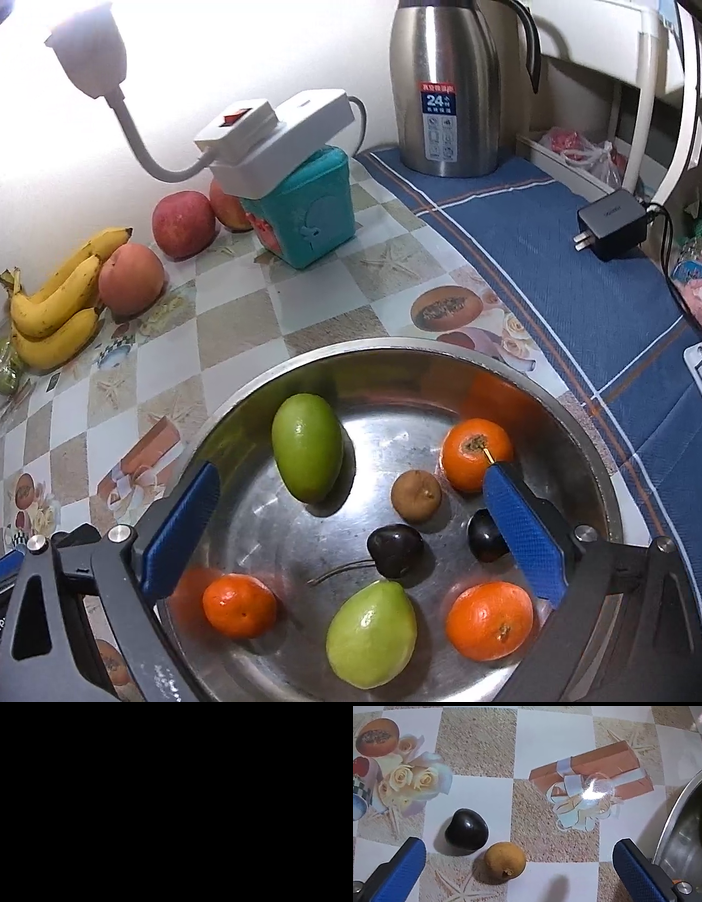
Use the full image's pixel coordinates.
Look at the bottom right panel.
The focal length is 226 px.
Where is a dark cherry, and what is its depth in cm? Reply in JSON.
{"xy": [467, 829], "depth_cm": 13.8}
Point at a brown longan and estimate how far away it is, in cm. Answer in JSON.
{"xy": [505, 862], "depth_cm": 13.0}
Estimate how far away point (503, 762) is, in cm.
17.5
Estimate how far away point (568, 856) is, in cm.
15.3
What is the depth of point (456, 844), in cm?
14.0
